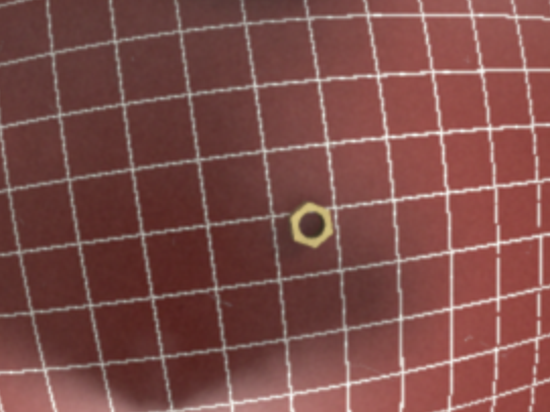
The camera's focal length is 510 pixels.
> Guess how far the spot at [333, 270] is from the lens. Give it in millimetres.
129 millimetres.
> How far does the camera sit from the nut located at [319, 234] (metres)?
0.123 metres.
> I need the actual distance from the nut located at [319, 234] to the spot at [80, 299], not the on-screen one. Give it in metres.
0.062 metres.
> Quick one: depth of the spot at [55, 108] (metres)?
0.114 metres.
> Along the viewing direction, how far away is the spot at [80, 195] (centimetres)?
11.7 centimetres.
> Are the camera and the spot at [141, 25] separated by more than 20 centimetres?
No.
